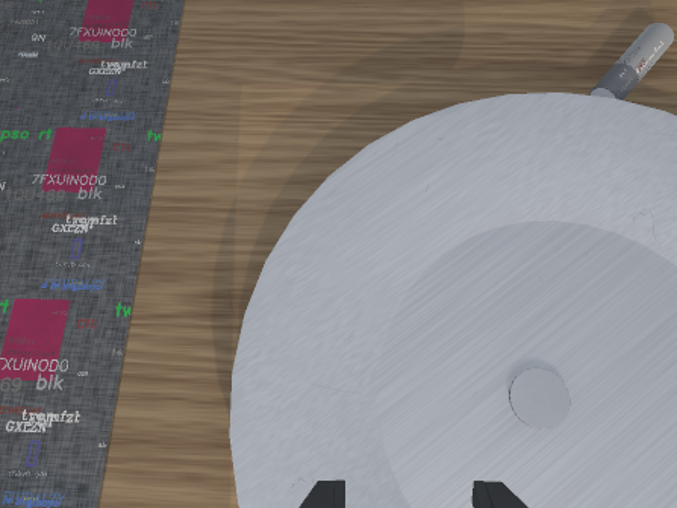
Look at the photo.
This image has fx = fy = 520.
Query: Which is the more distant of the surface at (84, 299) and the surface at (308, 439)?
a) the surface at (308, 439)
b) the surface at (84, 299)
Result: b
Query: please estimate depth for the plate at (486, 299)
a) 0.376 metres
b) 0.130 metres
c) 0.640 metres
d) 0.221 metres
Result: d
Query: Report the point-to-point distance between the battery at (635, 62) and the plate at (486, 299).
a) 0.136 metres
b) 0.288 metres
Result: a
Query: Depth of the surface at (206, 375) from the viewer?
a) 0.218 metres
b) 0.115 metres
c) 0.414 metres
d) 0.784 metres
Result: a
